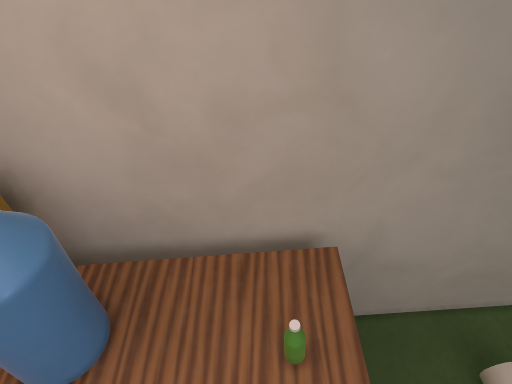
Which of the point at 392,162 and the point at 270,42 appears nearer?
the point at 270,42

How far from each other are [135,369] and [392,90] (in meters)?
1.216

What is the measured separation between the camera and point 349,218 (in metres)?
1.553

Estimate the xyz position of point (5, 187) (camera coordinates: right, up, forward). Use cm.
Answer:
(-93.5, 1.7, 136.5)

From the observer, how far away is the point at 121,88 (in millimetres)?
1104

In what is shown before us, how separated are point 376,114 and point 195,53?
0.605 meters

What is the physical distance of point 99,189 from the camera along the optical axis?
1.388 meters

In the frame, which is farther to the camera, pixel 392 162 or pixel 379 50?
pixel 392 162

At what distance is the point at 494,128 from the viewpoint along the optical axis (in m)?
1.254

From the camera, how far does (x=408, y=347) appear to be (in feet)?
6.583

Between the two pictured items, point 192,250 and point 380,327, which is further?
point 380,327

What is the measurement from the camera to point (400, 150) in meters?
1.307

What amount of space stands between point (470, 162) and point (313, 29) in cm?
80.4

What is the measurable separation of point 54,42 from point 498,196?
65.84 inches

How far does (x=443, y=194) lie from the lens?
4.828ft

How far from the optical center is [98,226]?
60.38 inches

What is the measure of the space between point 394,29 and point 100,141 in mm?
976

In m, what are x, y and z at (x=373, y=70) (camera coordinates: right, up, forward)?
(0.351, 0.363, 1.092)

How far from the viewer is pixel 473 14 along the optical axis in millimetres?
990

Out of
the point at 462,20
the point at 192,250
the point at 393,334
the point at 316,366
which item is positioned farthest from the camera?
the point at 393,334

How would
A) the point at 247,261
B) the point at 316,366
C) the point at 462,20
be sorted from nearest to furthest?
1. the point at 462,20
2. the point at 316,366
3. the point at 247,261

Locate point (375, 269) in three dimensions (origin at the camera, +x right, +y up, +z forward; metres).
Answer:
(0.597, -0.387, 1.829)

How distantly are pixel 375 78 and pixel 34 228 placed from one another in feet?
3.473
